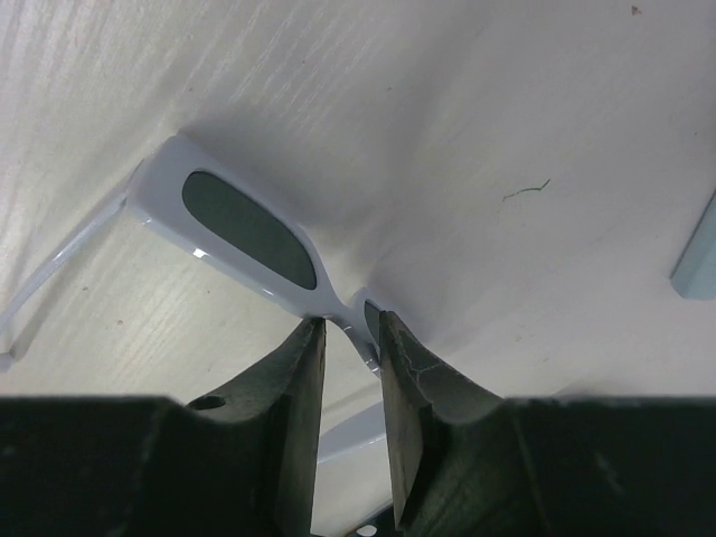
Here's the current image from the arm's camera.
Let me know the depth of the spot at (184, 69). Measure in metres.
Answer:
Looks like 0.121 m.
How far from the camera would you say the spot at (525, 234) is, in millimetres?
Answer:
Somewhere near 168 mm.
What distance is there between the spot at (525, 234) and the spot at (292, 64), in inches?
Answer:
Close to 4.1 in.
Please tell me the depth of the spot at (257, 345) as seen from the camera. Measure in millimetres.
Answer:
Somewhere near 199 mm.
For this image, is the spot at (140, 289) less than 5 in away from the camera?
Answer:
Nope.
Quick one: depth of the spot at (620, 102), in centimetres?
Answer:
13.6 cm, roughly.
